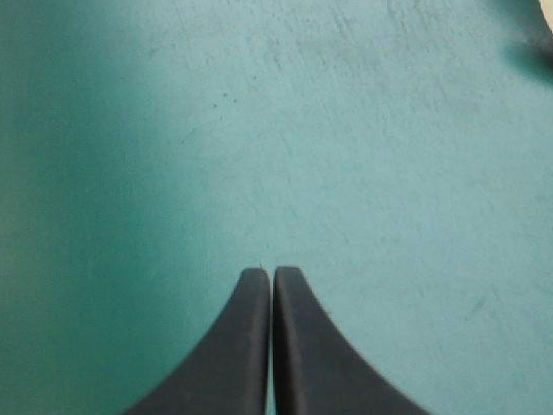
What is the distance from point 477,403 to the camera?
0.319 meters

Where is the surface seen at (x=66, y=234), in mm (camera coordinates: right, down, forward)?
(-142, 18, 347)

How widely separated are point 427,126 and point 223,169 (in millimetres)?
165

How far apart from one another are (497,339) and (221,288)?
179 mm

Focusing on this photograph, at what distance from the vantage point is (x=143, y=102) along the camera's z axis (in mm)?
395

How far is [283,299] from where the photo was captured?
3.96 inches

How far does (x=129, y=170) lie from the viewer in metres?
0.369

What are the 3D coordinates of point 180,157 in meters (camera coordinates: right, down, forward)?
(-0.071, -0.038, 0.376)

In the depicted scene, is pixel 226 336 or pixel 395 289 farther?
pixel 395 289

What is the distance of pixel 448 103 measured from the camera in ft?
1.350

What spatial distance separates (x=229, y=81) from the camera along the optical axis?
1.337 feet

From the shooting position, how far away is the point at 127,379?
1.024 feet

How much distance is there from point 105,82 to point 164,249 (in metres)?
0.151

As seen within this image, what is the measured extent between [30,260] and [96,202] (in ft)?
0.181

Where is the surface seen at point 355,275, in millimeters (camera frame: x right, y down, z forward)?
(53, 45, 347)

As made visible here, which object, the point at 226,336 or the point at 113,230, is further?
the point at 113,230

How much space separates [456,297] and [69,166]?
11.20 inches

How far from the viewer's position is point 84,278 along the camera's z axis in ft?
1.101

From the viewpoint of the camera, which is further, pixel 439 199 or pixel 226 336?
pixel 439 199

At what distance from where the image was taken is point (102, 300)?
12.99 inches

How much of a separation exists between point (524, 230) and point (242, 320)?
332mm
